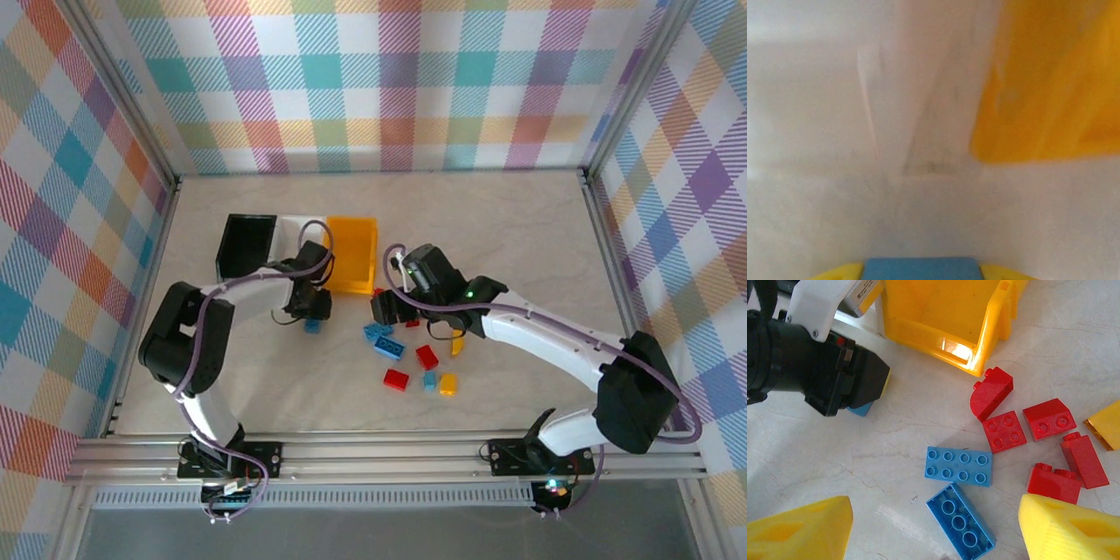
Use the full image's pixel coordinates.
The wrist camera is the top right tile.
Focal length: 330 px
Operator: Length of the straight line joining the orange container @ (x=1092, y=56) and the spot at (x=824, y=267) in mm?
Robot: 94mm
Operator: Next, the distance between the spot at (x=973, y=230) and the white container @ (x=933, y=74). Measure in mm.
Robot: 45mm
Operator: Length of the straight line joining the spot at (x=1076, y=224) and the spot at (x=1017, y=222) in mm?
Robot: 17mm
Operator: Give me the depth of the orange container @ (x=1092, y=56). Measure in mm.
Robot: 90mm
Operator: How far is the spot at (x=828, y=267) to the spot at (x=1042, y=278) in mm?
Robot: 63mm
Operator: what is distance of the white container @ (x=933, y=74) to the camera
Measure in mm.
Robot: 88mm
